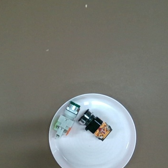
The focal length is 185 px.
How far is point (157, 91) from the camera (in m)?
0.40
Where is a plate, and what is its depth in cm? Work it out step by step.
Position in the image: (92, 161)
Edge pixels: (48, 137), (136, 137)
Apparent size = 136 - 48 = 88 px
Physical size ≈ 18.6 cm
Distance = focal length × physical size / apparent size = 185 × 18.6 / 88 = 39.1 cm
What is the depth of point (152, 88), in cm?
40.0
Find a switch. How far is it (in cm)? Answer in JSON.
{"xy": [96, 126], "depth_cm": 37.5}
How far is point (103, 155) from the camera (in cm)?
40.5
